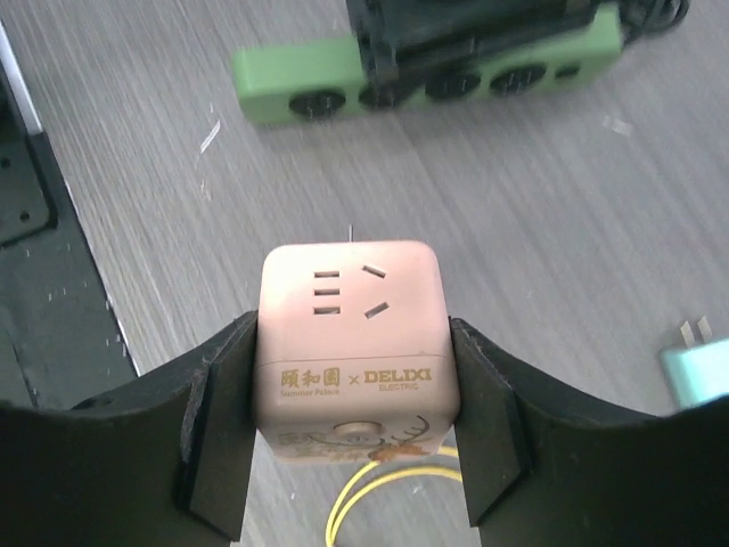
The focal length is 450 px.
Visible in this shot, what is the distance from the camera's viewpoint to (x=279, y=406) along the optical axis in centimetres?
11.3

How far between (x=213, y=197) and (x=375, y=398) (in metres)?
0.228

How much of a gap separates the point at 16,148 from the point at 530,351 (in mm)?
363

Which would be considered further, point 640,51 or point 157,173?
point 640,51

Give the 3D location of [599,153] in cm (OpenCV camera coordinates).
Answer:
(16.8, -8.6, 31.9)

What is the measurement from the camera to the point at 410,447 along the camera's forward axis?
13.5 cm

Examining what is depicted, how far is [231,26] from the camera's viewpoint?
0.323m

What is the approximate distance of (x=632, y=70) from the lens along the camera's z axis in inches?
13.12

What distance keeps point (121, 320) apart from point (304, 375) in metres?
0.217

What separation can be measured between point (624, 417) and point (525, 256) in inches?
9.77

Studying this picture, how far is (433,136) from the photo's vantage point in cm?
31.5

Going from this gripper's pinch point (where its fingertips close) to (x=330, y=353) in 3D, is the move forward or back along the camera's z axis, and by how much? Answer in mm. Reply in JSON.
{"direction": "back", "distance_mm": 30}

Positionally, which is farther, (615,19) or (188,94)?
(188,94)

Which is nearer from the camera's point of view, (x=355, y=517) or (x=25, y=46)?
(x=355, y=517)

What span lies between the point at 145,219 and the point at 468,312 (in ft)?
0.730

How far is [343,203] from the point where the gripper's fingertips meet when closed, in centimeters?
16.7

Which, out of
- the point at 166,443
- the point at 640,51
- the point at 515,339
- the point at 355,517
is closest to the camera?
the point at 166,443

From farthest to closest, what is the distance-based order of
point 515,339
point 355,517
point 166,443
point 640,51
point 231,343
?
point 640,51, point 515,339, point 355,517, point 231,343, point 166,443

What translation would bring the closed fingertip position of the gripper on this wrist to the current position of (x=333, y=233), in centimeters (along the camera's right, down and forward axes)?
(-1.9, -4.5, 15.0)

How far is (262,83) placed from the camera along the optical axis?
0.840ft

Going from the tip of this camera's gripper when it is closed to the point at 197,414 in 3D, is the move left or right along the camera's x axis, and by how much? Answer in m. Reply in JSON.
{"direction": "left", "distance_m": 0.030}

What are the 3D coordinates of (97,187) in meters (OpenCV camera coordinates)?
(-0.180, -0.057, 0.296)

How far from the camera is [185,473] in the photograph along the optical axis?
0.266ft

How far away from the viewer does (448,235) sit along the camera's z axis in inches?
11.92

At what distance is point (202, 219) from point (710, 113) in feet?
1.238

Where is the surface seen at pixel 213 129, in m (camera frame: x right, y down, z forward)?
(-0.106, -0.099, 0.308)

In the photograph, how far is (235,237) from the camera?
0.295 meters
